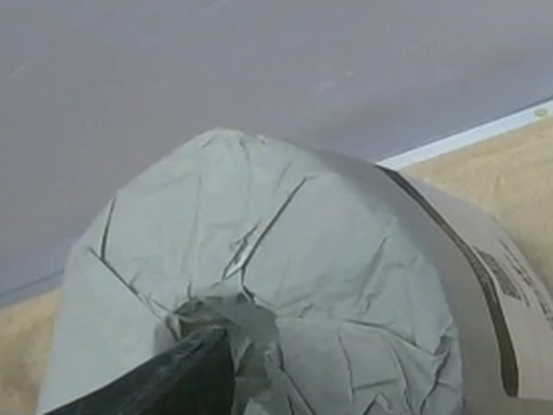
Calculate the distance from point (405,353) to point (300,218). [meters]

0.036

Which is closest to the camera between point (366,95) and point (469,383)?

point (469,383)

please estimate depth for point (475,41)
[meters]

0.238

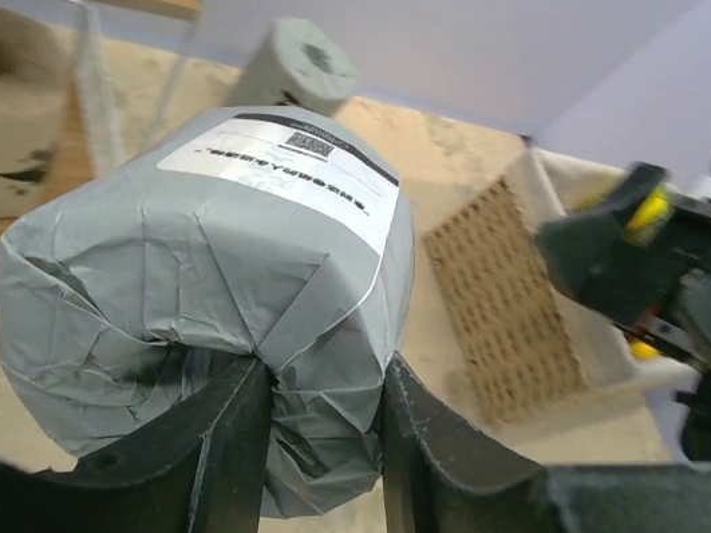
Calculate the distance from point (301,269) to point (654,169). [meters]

0.298

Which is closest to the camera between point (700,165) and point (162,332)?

point (162,332)

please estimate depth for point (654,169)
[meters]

0.328

